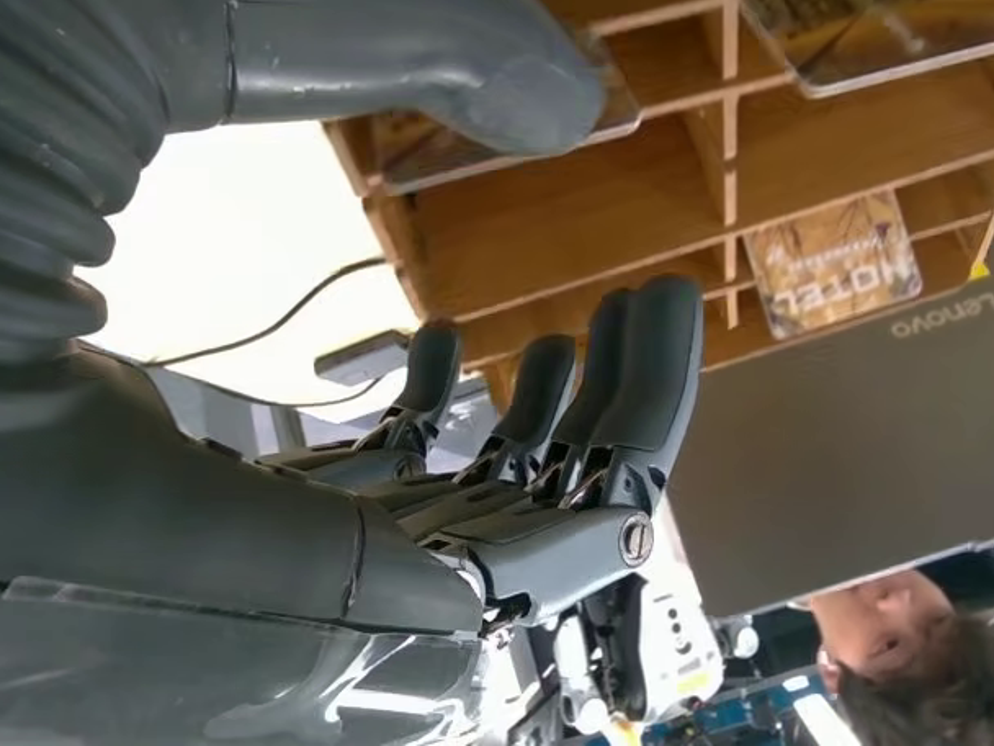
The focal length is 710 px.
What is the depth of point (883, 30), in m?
0.155
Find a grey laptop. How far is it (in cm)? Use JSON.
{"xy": [960, 404], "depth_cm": 36.2}
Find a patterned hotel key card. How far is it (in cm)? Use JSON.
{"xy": [834, 265], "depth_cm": 23.7}
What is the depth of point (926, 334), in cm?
38.6
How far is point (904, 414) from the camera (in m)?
0.365
